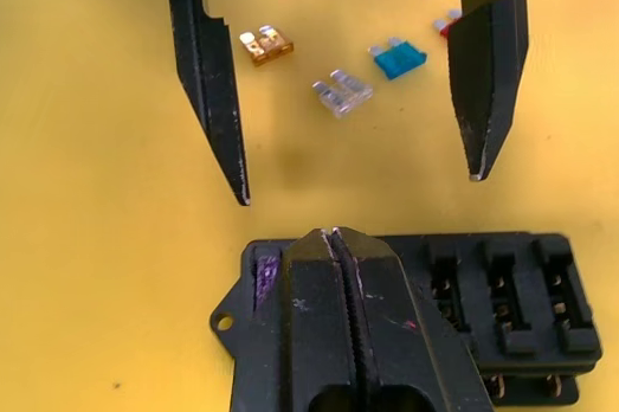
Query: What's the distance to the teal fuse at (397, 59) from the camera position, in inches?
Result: 7.4 in.
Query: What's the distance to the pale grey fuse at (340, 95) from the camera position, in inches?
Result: 7.2 in.
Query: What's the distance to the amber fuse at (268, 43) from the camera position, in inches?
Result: 7.5 in.
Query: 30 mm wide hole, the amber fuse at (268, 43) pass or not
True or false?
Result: True.
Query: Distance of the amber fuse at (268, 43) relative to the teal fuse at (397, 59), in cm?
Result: 5.4 cm.
